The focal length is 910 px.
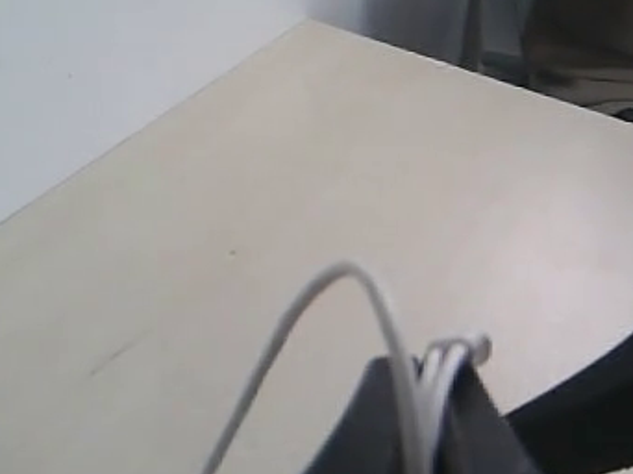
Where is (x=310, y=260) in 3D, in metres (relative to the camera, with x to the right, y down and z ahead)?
(-0.004, 0.016, 0.643)

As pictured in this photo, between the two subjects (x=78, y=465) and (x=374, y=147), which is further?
(x=374, y=147)

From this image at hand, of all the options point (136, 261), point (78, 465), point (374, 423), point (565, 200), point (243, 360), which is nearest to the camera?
point (374, 423)

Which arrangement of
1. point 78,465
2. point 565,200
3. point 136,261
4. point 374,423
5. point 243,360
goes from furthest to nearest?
point 565,200, point 136,261, point 243,360, point 78,465, point 374,423

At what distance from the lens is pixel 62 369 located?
0.561 metres

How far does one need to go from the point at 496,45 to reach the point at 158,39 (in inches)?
19.82

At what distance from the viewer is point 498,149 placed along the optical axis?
765 mm

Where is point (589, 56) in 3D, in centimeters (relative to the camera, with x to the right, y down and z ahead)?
(31.3, -20.7, 101.1)

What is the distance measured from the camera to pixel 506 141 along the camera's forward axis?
77.3 centimetres

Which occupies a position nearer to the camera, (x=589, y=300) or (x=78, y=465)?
(x=78, y=465)

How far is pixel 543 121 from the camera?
2.637ft

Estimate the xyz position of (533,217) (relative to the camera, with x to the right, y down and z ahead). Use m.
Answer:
(0.168, -0.015, 0.691)

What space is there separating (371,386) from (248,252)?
1.779ft

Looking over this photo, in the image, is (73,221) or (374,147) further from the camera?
(374,147)

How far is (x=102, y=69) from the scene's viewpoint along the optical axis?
0.688 meters

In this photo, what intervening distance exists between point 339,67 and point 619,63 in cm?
34.8

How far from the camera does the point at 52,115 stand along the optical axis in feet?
2.168

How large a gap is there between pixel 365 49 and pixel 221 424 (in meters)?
0.473

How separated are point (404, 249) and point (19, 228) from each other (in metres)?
0.266

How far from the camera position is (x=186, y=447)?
519mm

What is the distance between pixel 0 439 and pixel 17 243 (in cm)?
16.6

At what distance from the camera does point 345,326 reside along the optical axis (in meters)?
0.594

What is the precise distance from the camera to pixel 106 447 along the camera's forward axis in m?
0.520
